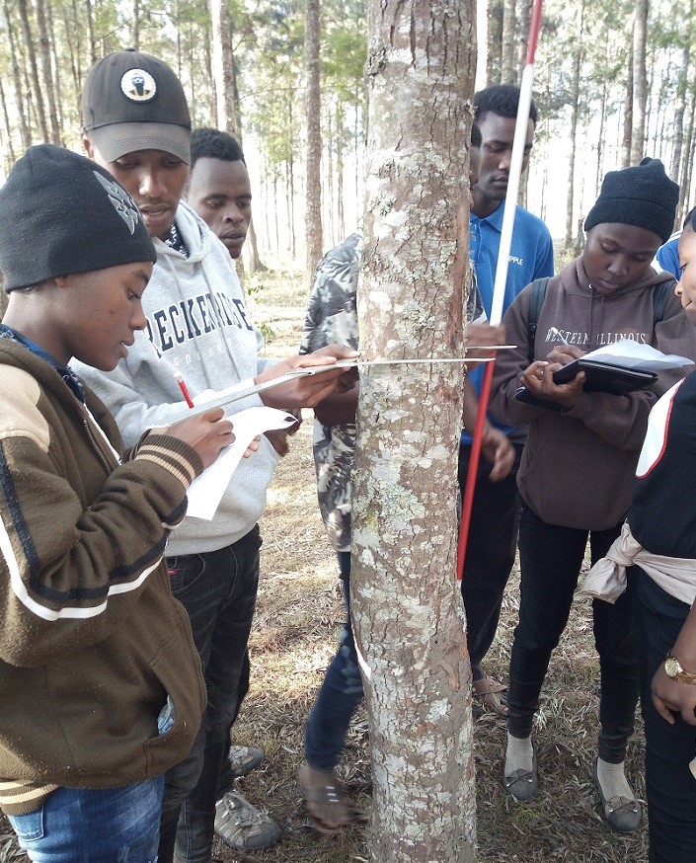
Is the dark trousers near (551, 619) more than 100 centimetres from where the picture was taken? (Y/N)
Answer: Y
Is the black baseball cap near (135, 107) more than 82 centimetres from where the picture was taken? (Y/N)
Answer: Y
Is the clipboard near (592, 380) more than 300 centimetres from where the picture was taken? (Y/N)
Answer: N
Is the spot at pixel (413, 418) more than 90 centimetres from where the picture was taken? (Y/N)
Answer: Y
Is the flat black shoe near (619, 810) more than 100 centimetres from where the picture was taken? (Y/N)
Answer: Y
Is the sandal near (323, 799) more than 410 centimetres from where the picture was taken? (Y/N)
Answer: N
